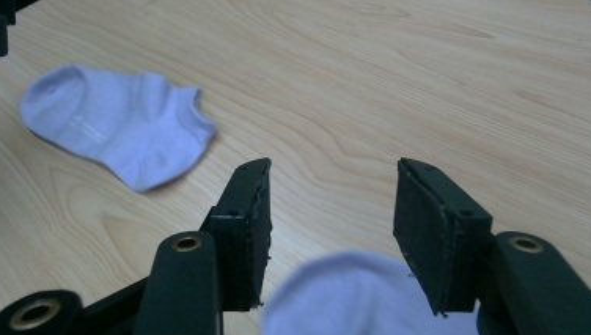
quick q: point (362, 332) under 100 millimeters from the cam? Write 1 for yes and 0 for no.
0
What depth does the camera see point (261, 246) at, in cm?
approx. 8.4 centimeters
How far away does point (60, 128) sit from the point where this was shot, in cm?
approx. 26.8 centimeters
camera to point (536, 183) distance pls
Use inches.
approx. 7.3 inches
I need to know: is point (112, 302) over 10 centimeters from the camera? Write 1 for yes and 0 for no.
0
